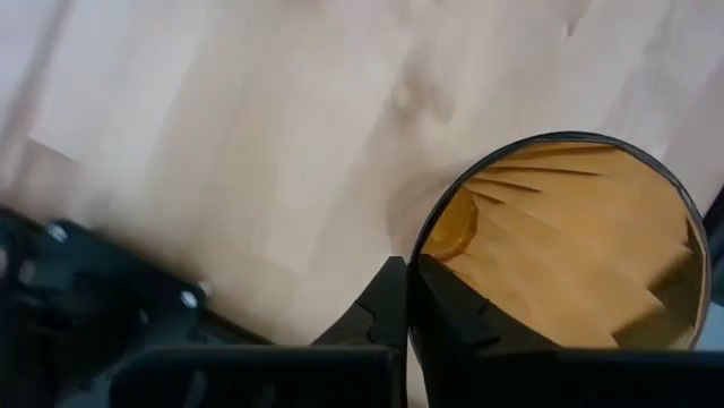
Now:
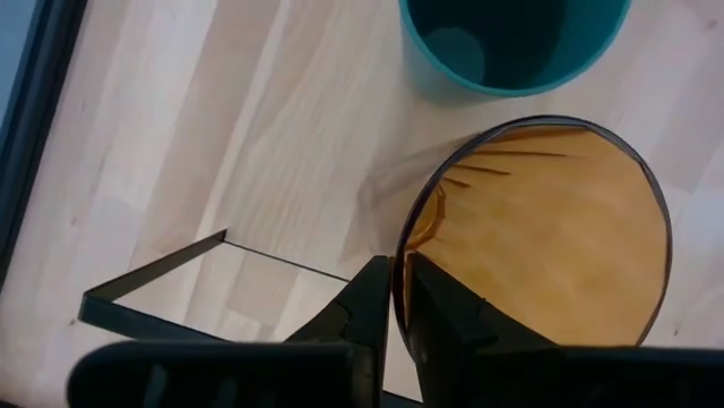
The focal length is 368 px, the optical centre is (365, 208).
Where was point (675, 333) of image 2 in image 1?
[571, 36]
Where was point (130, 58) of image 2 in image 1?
out of view
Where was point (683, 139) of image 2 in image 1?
out of view
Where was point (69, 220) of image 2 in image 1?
out of view
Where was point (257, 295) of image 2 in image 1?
out of view
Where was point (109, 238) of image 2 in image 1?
out of view
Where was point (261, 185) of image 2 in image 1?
out of view
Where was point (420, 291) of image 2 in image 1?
on the gripper
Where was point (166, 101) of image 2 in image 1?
out of view
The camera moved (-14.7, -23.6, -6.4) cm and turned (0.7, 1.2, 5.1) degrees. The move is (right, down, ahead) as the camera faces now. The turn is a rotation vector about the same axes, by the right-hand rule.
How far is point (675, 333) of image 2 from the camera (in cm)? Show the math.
Same point in image 1: (571, 36)
Lens distortion: small
With the camera's turn undone = (571, 36) rotated by (-0.7, -1.2, -5.1) degrees = (544, 26)
Parallax in y = 26 - 333 = -307 px
Pixels from centre = 26 - 208 = -182 px
Depth = (focal length · move down - pixels from centre · move ahead) / parallax = (368 · (-23.6) - (-182) · (-6.4)) / (-307) = (-8684.8 - 1164.8) / (-307) = -9849.6 / (-307) = 32.1 cm
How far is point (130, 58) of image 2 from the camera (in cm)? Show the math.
Same point in image 1: out of view, so can't triangulate
Estimated depth ≈ 30.1 cm
